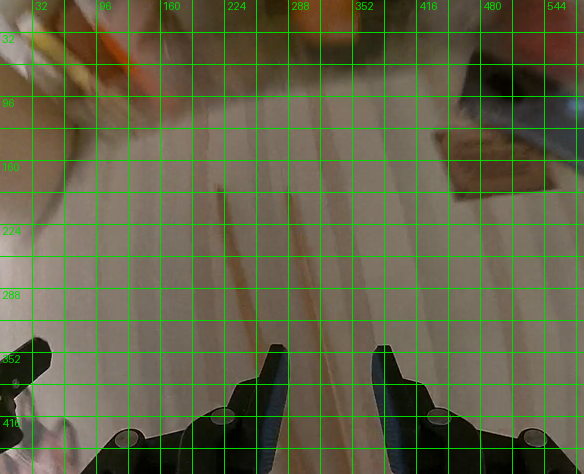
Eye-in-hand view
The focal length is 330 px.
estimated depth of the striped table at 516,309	124 mm
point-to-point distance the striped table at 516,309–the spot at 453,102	125 mm
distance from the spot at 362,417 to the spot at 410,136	147 mm
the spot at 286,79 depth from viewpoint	198 mm
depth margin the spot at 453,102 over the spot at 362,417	38 mm
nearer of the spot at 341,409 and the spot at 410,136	the spot at 341,409
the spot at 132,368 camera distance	165 mm
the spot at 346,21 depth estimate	180 mm
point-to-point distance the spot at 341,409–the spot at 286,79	197 mm
